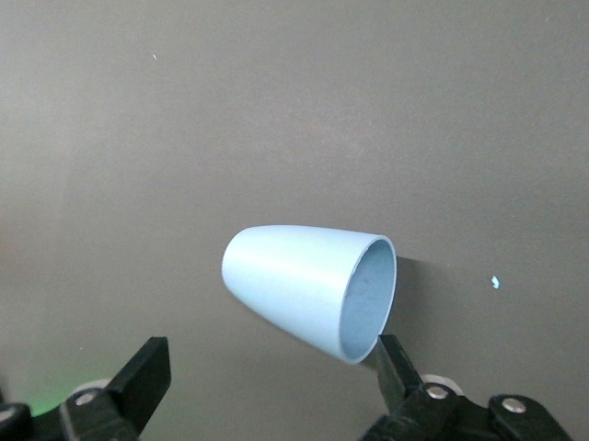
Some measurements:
In this image, the cup sits on the gripper's right.
To line the gripper up with the cup in its own frame, it must move 27 mm up.
